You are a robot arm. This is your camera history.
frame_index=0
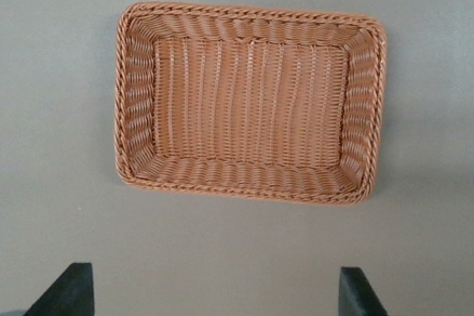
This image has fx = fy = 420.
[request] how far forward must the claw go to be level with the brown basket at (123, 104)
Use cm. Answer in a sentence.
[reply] Along the gripper's pointing direction, the brown basket at (123, 104) lies ahead of the fingertips by 39.9 cm.
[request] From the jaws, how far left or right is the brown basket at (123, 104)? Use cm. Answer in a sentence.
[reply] The left/right gap between the gripper fingers and the brown basket at (123, 104) measures 14.9 cm left.
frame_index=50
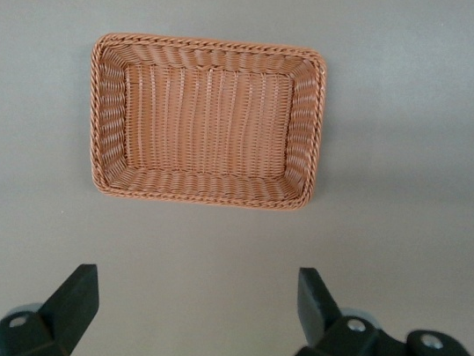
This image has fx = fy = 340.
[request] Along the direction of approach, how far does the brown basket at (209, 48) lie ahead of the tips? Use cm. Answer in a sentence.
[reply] Along where the gripper points, the separation between its tips and the brown basket at (209, 48) is 34.6 cm.
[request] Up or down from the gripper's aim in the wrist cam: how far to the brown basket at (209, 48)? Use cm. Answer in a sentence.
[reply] In the gripper frame, the vertical correction needed to align with the brown basket at (209, 48) is 19.0 cm up.
